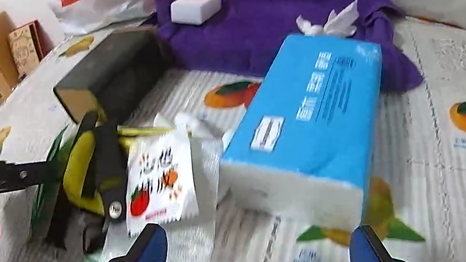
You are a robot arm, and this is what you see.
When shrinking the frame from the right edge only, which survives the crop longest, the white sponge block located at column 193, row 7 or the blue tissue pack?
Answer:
the white sponge block
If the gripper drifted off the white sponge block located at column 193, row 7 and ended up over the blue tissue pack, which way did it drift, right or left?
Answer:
right
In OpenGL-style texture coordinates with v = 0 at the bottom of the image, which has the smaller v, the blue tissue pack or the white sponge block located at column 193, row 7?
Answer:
the blue tissue pack
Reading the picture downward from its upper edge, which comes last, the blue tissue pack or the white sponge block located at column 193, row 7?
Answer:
the blue tissue pack
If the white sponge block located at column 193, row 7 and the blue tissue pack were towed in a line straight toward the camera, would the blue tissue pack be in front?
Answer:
yes
